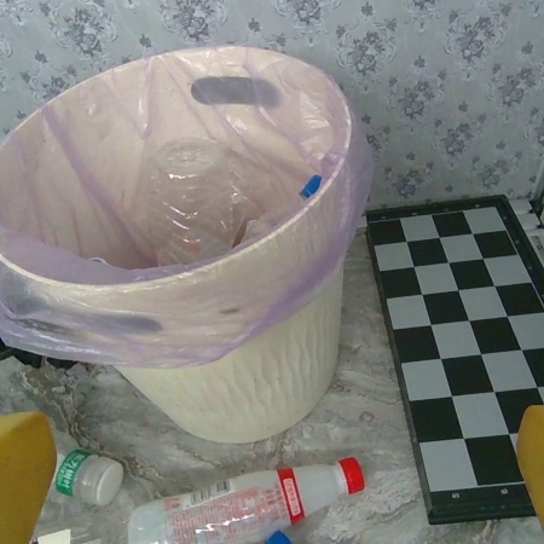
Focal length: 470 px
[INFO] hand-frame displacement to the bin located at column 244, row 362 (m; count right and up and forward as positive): [-0.027, -0.141, 0.202]
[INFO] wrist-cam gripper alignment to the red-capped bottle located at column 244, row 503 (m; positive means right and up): [-0.032, -0.286]
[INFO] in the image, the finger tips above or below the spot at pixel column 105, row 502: above
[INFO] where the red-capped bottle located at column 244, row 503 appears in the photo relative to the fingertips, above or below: below
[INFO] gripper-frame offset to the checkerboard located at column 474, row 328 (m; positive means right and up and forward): [0.200, -0.205, 0.338]
